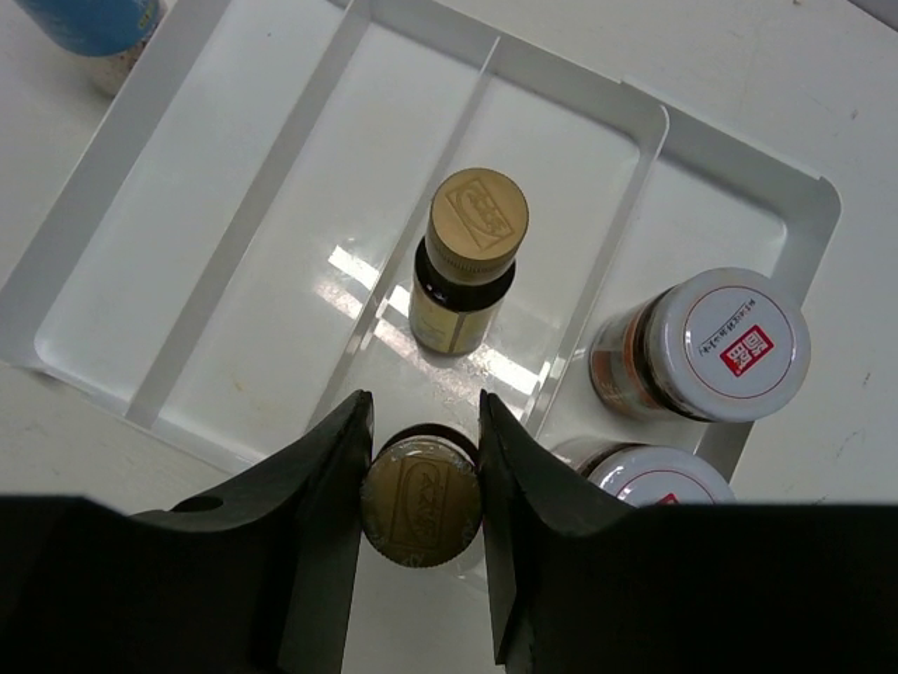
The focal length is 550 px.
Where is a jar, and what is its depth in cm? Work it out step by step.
Pixel: (716, 350)
Edges: (700, 274), (700, 420)
Apparent size = 420 − 274 = 146 px
Physical size ≈ 5.8 cm
Distance = focal length × physical size ÷ apparent size = 550 × 5.8 ÷ 146 = 21.8 cm
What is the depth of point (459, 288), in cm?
18.1
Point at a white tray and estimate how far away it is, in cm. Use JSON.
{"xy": [213, 277], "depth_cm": 29.1}
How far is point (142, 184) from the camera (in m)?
0.30
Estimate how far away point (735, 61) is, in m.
0.34
